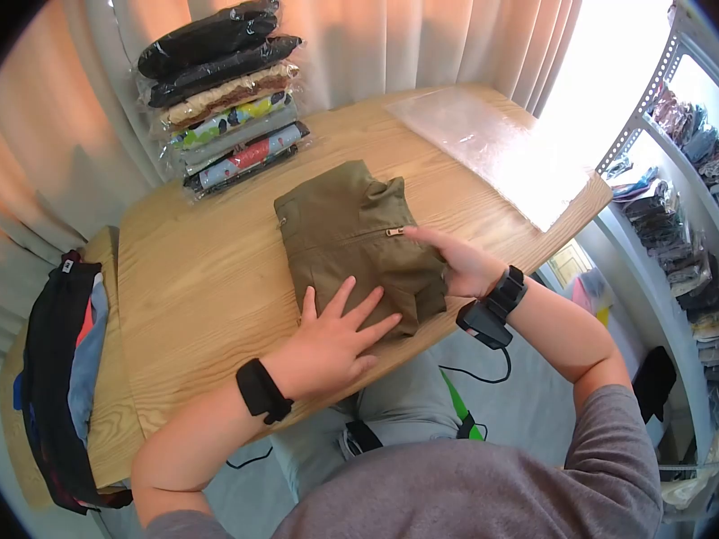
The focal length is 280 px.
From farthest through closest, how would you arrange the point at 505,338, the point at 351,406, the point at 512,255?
the point at 351,406
the point at 512,255
the point at 505,338

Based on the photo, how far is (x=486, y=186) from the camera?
1.603 ft

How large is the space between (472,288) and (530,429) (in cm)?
106.3

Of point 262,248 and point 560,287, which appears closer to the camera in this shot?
point 262,248

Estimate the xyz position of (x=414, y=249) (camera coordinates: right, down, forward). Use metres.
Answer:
(0.070, -0.025, 0.349)

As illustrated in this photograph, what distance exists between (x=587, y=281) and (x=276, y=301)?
1366 millimetres

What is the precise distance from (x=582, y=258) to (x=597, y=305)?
0.890 ft

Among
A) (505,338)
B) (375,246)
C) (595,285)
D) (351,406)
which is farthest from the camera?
(595,285)

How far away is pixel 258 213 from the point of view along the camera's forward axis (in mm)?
452

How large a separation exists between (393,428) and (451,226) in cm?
35.3

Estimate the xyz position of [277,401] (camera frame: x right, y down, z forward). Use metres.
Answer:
(-0.076, 0.120, 0.224)

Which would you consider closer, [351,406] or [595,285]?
[351,406]

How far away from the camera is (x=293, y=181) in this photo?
48.5 centimetres

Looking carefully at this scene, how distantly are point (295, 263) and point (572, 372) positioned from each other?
395mm

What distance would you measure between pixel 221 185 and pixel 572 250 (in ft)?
4.92

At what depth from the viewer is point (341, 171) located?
40.4cm

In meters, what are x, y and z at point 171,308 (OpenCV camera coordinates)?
(-0.308, 0.060, 0.373)

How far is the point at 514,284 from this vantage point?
0.28 meters

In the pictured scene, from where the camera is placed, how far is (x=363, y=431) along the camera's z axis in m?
0.42

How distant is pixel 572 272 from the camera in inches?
41.82

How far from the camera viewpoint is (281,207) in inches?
16.11

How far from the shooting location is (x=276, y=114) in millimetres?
429
